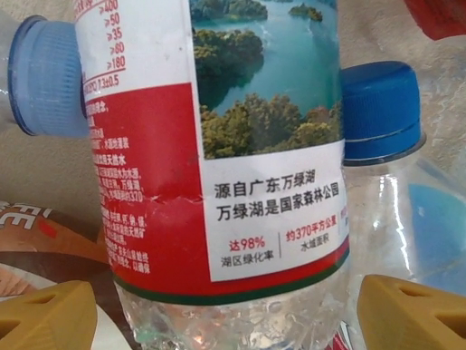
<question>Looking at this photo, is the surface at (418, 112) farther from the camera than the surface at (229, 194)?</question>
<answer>yes</answer>
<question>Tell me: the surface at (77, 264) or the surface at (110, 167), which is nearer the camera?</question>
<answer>the surface at (110, 167)</answer>
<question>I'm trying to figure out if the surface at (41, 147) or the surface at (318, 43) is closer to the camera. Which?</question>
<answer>the surface at (318, 43)</answer>
